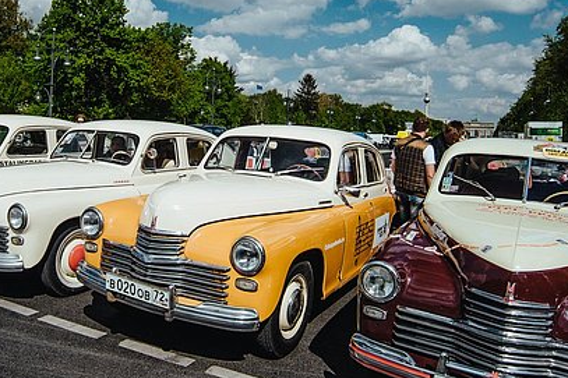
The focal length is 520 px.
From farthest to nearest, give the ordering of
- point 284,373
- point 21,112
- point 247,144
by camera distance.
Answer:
point 21,112 > point 247,144 > point 284,373

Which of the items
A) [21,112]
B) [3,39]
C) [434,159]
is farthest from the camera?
[3,39]

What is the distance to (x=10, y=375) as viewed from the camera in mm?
3954

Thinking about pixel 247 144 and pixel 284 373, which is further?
pixel 247 144

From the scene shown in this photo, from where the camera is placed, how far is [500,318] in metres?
3.48

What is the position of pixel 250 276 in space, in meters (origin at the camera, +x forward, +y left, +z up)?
(4.15, 0.28, -0.68)

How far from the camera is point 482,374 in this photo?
3434 millimetres

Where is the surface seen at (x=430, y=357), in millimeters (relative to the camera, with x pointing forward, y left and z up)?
(3629, -945, -1094)

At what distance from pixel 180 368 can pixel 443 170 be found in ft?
10.4

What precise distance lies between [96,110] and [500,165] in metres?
34.2

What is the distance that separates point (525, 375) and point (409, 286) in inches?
32.3

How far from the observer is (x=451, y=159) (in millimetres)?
5485

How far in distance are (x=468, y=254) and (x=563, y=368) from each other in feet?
2.80

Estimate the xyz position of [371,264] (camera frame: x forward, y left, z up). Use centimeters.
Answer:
(390, -62, -53)

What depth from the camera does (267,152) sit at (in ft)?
19.7

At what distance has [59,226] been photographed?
5.77 m

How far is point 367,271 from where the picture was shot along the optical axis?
12.8 feet

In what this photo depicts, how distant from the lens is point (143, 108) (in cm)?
3948

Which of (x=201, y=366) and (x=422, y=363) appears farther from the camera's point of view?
(x=201, y=366)

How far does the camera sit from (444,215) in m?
4.72

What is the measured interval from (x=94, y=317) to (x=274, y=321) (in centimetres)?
205

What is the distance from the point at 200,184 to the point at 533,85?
7062 cm
